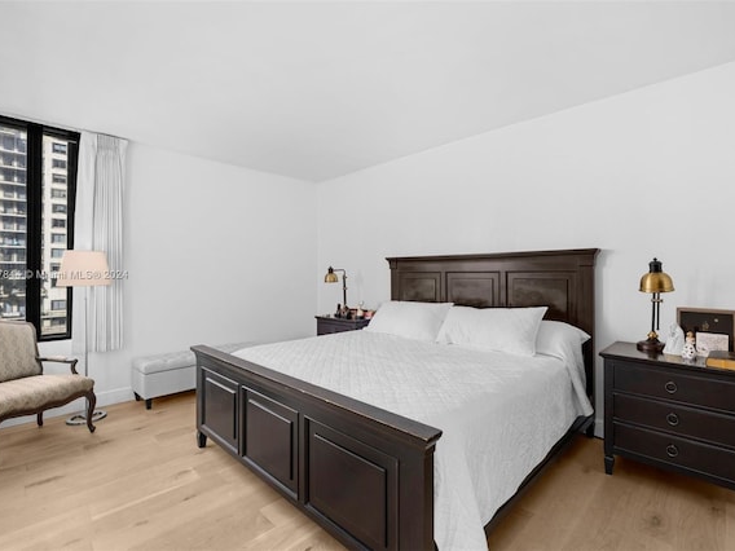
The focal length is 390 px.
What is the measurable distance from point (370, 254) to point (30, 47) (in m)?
3.41

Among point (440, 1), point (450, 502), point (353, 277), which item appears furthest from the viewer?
point (353, 277)

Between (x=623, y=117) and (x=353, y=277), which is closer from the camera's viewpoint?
(x=623, y=117)

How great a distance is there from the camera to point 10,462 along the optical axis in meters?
2.71

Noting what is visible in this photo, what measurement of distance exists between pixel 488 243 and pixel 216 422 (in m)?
2.73

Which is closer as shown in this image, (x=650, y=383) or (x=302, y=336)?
(x=650, y=383)

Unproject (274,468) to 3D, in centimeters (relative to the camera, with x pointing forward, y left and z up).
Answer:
(213, 51, -106)

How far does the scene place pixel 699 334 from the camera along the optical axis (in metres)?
2.36

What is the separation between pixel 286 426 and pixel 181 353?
2.53 metres

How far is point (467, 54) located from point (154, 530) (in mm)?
3157

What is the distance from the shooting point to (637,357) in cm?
229

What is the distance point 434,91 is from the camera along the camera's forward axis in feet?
9.27

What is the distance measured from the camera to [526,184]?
133 inches

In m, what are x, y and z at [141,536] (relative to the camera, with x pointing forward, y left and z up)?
(1.92, 1.11, -1.28)

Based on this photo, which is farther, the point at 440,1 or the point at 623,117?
the point at 623,117

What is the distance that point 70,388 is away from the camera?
301 cm

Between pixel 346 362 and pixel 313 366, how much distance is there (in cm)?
22

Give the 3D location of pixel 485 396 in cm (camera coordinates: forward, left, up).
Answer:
(185, -57, -58)

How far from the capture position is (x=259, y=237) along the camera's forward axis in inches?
197

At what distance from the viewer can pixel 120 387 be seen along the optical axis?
3.94m

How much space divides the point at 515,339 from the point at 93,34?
319 centimetres

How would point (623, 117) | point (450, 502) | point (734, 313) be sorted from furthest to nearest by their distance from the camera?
point (623, 117) > point (734, 313) > point (450, 502)

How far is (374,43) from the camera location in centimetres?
225
